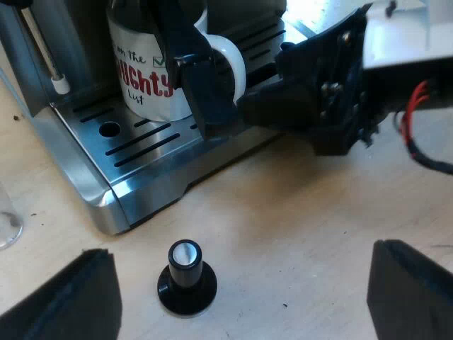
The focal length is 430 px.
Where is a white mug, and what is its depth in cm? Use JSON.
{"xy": [148, 95], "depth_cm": 37.1}
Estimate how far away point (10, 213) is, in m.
0.365
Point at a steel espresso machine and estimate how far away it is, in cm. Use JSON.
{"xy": [129, 163], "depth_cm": 36.8}
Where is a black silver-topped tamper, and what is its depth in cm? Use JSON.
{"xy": [187, 281], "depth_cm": 32.4}
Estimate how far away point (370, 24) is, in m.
0.250
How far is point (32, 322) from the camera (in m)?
0.080
